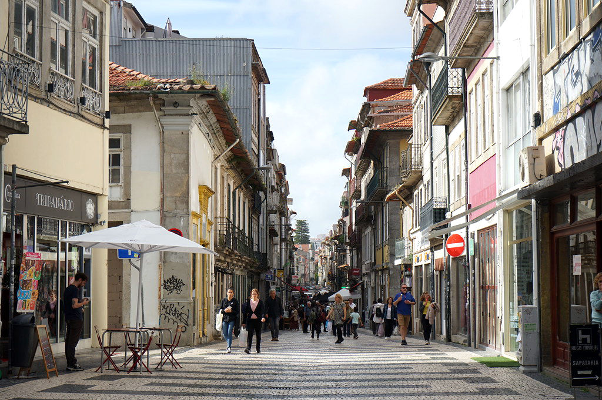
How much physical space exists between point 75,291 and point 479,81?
11498 mm

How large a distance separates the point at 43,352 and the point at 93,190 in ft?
20.3

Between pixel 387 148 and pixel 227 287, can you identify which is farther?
pixel 387 148

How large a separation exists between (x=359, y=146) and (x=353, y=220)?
1913 centimetres

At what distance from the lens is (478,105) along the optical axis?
20984 mm

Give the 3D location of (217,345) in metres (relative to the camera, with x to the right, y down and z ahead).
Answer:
(-2.42, 4.23, 24.30)

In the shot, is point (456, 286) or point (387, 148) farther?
point (387, 148)

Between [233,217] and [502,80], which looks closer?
[502,80]

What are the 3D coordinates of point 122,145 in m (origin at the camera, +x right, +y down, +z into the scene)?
(-4.99, -1.53, 23.39)

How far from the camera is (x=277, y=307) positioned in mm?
24719

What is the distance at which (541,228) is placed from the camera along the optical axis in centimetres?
1411

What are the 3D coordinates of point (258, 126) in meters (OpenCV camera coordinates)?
(-2.53, -4.36, 49.69)

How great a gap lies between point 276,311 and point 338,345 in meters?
2.09

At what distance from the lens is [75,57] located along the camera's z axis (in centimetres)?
1739

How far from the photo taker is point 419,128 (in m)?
34.9

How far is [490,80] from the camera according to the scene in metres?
19.4

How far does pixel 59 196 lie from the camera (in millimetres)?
16250

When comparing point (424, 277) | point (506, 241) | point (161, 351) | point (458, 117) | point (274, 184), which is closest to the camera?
point (161, 351)

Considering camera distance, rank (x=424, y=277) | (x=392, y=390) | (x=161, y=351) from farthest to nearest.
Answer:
(x=424, y=277)
(x=161, y=351)
(x=392, y=390)

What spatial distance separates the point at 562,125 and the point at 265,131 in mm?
47449

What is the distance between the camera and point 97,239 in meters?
13.6

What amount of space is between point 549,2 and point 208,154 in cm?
1554

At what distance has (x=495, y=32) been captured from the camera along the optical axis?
60.3 ft
